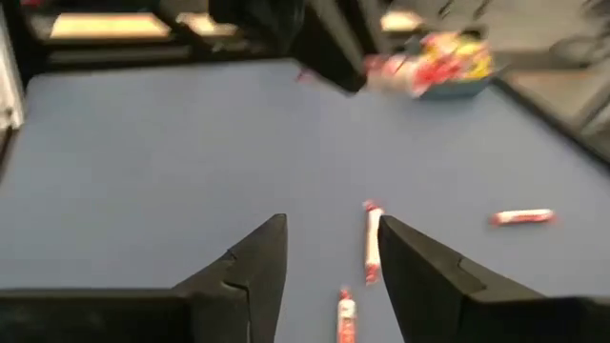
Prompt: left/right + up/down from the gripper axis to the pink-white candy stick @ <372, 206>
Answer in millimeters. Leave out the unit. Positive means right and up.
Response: 59, -96

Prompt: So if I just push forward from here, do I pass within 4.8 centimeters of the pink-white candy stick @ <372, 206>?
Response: Nope.

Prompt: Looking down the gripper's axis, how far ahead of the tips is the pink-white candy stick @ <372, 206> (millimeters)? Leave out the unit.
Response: 204

